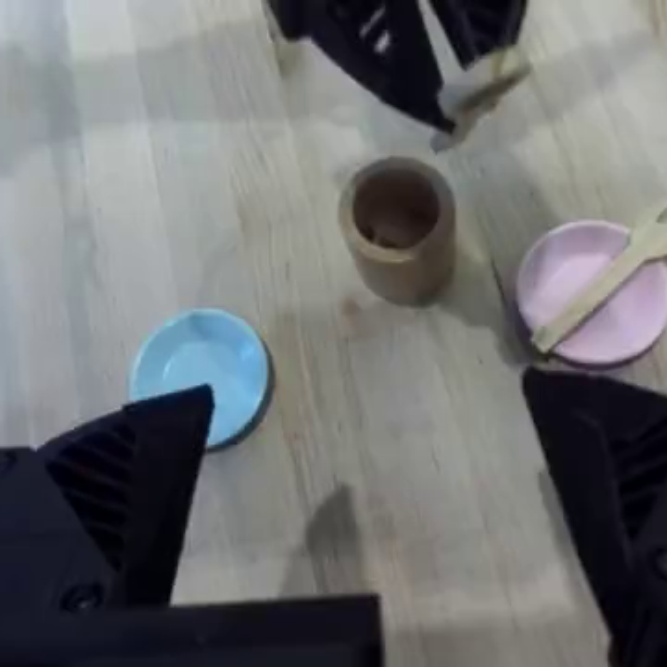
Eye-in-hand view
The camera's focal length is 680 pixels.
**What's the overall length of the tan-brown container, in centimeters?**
Roughly 7.7 cm.

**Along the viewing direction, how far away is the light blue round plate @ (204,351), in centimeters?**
Roughly 38.6 cm.

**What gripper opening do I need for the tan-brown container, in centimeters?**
Roughly 5.5 cm.

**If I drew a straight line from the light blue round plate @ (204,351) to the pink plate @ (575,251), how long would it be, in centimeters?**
Roughly 21.4 cm.

